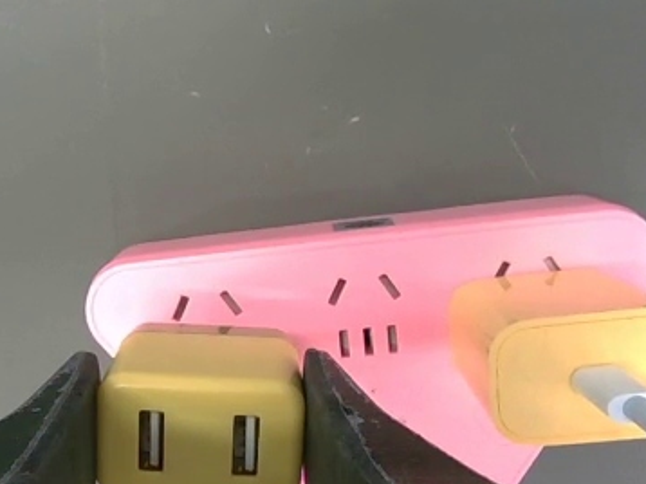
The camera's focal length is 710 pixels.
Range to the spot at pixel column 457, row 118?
~20.6 cm
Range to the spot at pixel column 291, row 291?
~18.3 cm
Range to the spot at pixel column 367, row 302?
~18.4 cm
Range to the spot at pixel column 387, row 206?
~21.3 cm
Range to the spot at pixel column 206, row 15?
~19.2 cm
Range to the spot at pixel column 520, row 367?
~14.6 cm
